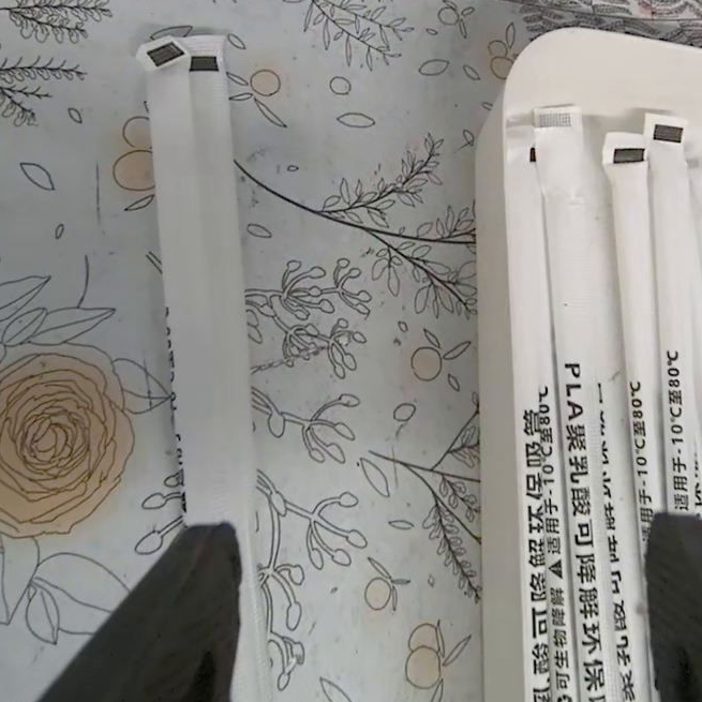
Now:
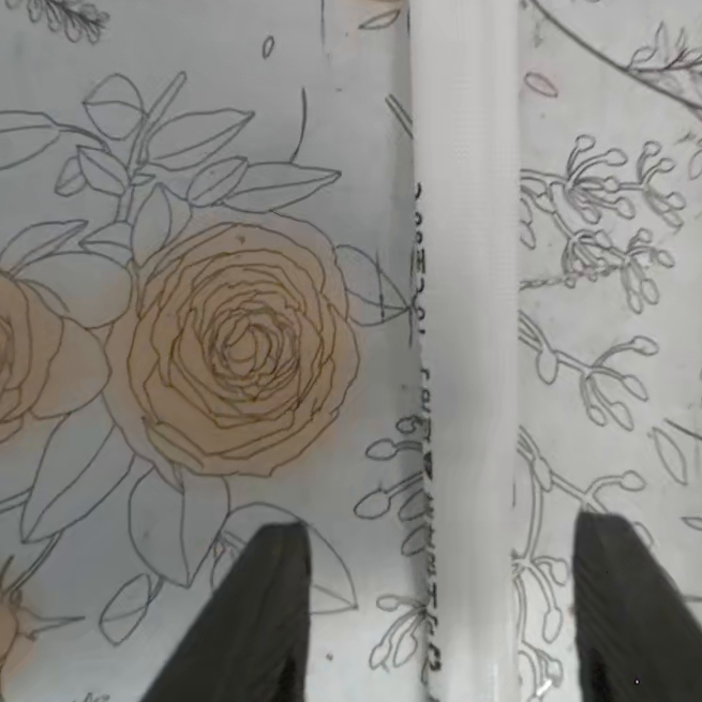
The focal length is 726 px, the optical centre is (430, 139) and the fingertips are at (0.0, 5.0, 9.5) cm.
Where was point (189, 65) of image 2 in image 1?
[2, 251]
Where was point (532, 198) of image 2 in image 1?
[256, 308]
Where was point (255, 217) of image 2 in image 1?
[53, 347]
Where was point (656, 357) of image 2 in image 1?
[358, 407]
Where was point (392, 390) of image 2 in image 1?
[160, 457]
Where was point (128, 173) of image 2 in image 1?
out of view
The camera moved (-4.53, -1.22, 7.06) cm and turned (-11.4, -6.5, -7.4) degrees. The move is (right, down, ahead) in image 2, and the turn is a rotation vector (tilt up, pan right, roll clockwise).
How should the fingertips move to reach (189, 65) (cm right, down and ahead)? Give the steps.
In image 1: (2, 251)
Lens distortion: small
With the camera's turn undone = (2, 251) rotated by (11.4, 6.5, 7.4) degrees = (107, 56)
Disparity in x = 107 - 189 = -82 px
Pixels from centre = 107 - 430 = -323 px
Depth = (focal length * move right - pixels from centre * move ahead) / disparity = (726 * (-4.53) - (-323) * 7.06) / (-82) = (-3288.78 - (-2280.38)) / (-82) = -1008.4 / (-82) = 12.3 cm
Right of the camera = (x - centre x) * depth / focal length = (189 - 430) * 12.3 / 726 = -4.1 cm
Down from the camera = (y - centre y) * depth / focal length = (65 - 139) * 12.3 / 726 = -1.3 cm
From the fingertips = (right, down, depth) - fingertips = (-4.1, -1.3, 12.3) - (0.0, 5.0, 9.5) = (-4.1, -6.3, 2.8) cm
Between the fingers? no
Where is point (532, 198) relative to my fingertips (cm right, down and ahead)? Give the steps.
In image 1: (256, 308)
Lens distortion: small
With the camera's turn undone = (256, 308) rotated by (11.4, 6.5, 7.4) degrees = (334, 141)
Disparity in x = 334 - 532 = -198 px
Pixels from centre = 334 - 430 = -96 px
Depth = (focal length * move right - pixels from centre * move ahead) / disparity = (726 * (-4.53) - (-96) * 7.06) / (-198) = (-3288.78 - (-677.76)) / (-198) = -2611.02 / (-198) = 13.2 cm
Right of the camera = (x - centre x) * depth / focal length = (532 - 430) * 13.2 / 726 = 1.9 cm
Down from the camera = (y - centre y) * depth / focal length = (198 - 139) * 13.2 / 726 = 1.1 cm
From the fingertips = (right, down, depth) - fingertips = (1.9, 1.1, 13.2) - (0.0, 5.0, 9.5) = (1.9, -3.9, 3.7) cm
Between the fingers? no
